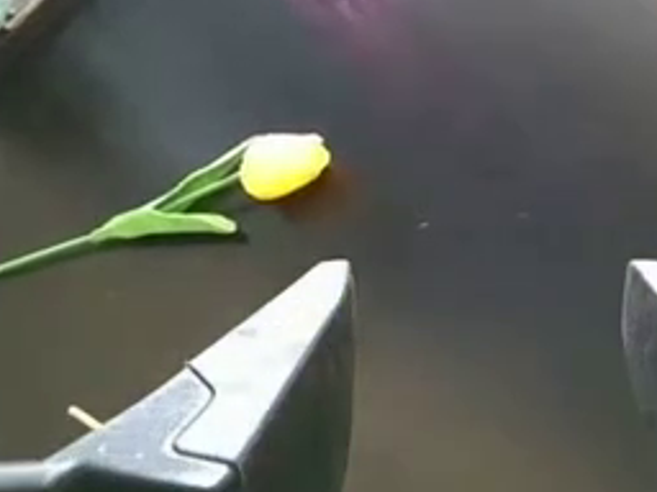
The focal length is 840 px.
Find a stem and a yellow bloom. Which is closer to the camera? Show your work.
Stem: pixel (73, 244), depth ≈ 50.2 cm
Yellow bloom: pixel (286, 157), depth ≈ 45.6 cm
Compare the depths: 45.6 < 50.2
Answer: yellow bloom
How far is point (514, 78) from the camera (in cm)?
45.2
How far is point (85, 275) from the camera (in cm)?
49.0
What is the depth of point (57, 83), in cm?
59.6
